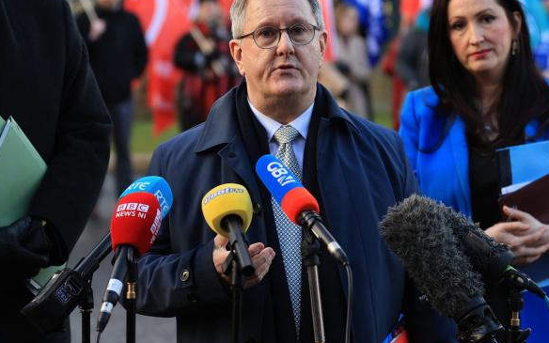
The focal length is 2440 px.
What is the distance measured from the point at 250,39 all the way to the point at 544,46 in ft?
57.0

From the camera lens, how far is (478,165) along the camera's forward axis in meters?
7.69

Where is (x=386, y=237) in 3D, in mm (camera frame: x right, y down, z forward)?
(261, 153, 5682)

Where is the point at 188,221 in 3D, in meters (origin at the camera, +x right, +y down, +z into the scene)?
(-0.22, 0.13, 6.33)

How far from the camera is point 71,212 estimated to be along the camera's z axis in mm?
7154

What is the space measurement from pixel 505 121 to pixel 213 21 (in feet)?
53.4

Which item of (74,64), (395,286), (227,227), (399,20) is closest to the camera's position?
(227,227)

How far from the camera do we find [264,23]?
639 cm

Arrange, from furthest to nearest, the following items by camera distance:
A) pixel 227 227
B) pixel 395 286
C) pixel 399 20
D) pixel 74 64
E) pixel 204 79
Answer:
1. pixel 399 20
2. pixel 204 79
3. pixel 74 64
4. pixel 395 286
5. pixel 227 227

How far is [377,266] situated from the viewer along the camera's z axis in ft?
20.6

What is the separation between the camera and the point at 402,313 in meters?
6.57

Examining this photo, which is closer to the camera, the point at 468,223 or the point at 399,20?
the point at 468,223

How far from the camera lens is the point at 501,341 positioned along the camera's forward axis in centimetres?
636

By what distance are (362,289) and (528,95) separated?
179 cm

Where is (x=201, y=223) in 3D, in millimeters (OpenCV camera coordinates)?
(-188, 134, 6307)

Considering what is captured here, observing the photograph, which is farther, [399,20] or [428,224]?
[399,20]

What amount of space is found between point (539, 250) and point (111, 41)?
578 inches

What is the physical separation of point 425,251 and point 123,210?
2.44ft

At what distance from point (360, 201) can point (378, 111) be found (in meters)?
34.5

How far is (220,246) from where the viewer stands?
5.78 metres

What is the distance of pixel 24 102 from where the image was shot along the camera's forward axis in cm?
725

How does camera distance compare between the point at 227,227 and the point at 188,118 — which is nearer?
the point at 227,227

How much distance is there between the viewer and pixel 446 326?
6.44m
